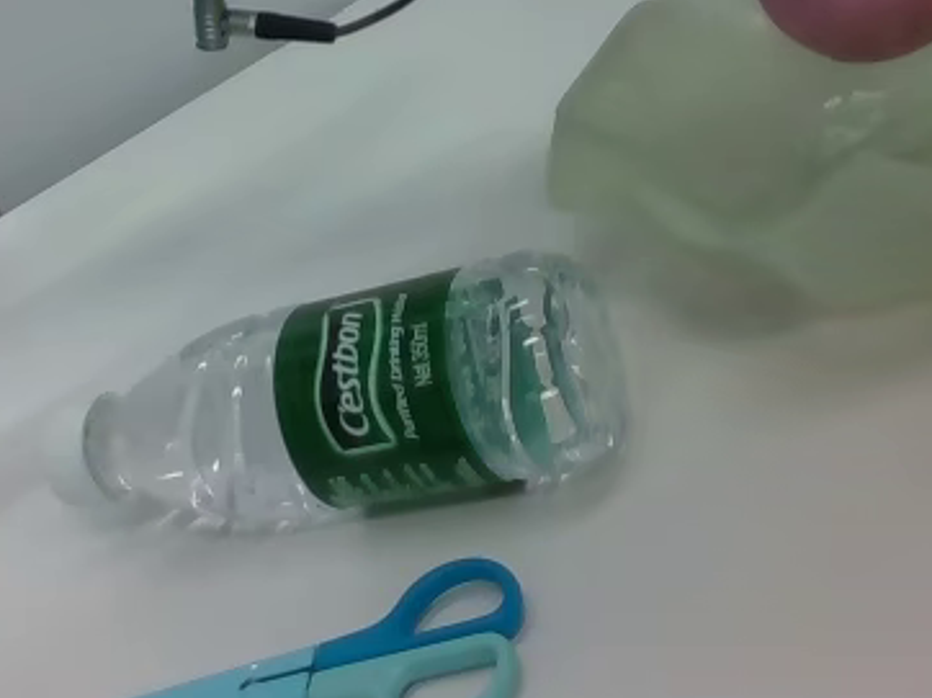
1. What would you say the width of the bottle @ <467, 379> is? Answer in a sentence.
Side to side, the width of the bottle @ <467, 379> is about 5.8 cm.
